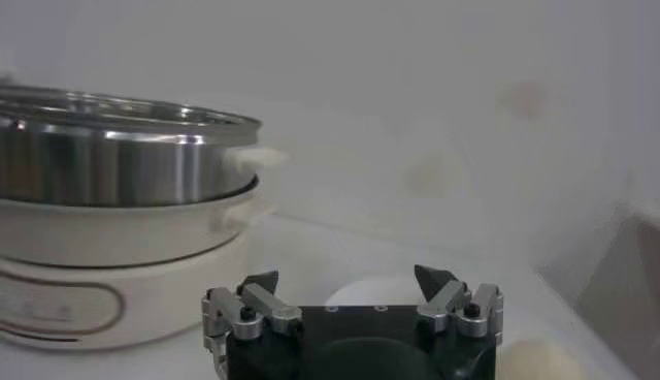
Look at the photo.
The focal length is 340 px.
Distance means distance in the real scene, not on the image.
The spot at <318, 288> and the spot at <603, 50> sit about 60.1cm from each other.
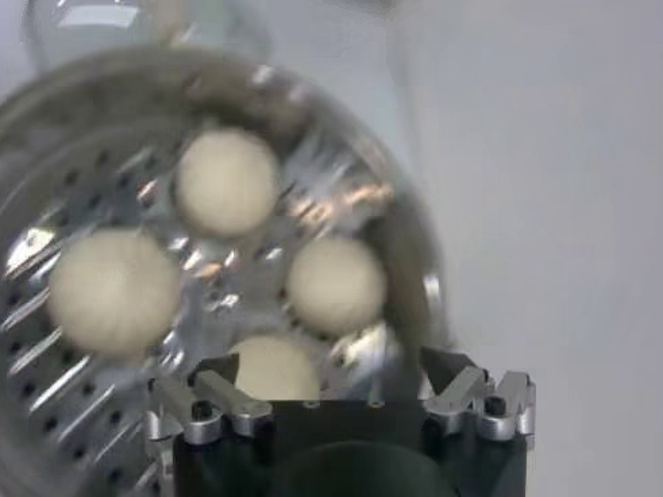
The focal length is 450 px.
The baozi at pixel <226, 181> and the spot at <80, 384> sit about 15.3cm from each other.
